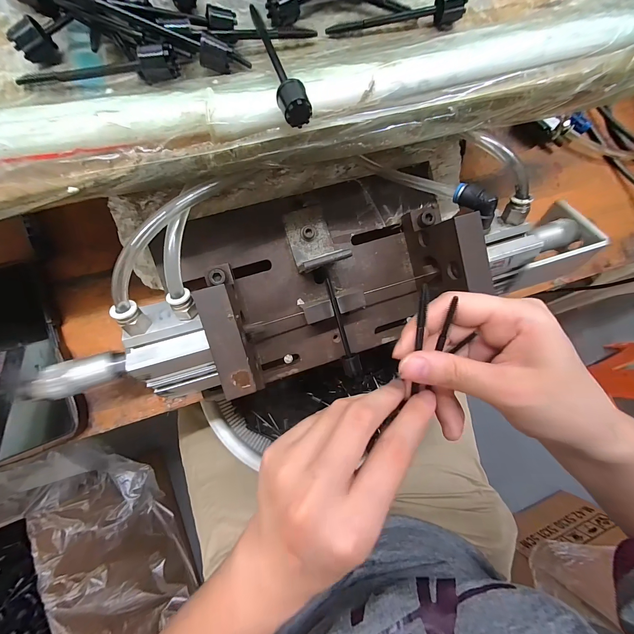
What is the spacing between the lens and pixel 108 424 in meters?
0.253

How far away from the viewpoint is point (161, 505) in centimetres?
59.7

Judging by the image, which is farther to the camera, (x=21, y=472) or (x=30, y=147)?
(x=21, y=472)

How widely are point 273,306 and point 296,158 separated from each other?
11.4 centimetres

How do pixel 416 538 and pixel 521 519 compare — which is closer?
pixel 416 538

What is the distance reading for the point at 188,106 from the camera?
143 mm

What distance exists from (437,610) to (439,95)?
335mm

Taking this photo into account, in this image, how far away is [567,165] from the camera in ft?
1.129

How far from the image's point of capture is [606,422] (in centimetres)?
15.1

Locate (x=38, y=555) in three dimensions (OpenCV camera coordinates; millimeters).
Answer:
(-435, 372, 449)

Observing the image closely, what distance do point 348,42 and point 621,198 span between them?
38.1 centimetres

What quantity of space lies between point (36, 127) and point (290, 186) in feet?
0.533

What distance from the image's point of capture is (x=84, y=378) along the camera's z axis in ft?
0.639

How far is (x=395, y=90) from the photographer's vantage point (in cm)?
16.3

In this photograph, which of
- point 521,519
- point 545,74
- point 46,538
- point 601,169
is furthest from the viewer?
point 521,519

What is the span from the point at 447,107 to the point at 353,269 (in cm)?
12.6

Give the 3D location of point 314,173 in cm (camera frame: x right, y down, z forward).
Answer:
(-0.2, -12.8, 25.7)

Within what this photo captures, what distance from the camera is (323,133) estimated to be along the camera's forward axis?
0.167m

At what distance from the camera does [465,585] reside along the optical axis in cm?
20.4

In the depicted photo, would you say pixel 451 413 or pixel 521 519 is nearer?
pixel 451 413

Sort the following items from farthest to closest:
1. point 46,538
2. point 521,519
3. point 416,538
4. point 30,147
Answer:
point 521,519 > point 46,538 > point 416,538 > point 30,147

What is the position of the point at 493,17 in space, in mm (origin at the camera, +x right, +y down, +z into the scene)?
(118, -200, 192)

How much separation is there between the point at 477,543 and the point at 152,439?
0.786 meters
